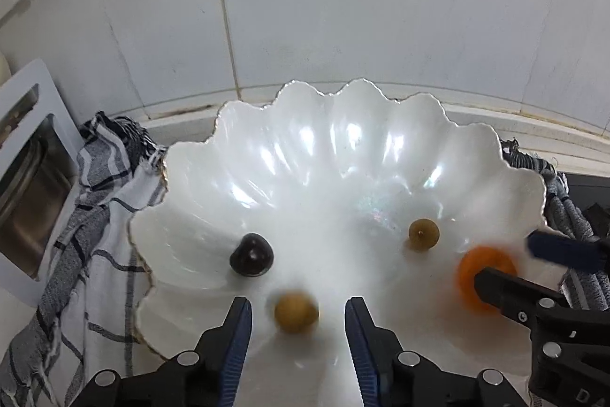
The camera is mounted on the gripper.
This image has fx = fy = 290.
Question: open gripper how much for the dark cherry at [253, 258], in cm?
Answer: approx. 2.6 centimeters

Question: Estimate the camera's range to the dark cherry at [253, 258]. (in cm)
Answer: approx. 18.4 centimeters

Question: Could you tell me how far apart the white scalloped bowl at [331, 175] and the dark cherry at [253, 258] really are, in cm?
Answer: approx. 10.5 centimeters

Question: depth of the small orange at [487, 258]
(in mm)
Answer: approx. 146 millimeters

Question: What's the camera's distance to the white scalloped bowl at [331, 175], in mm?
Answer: approx. 244 millimeters

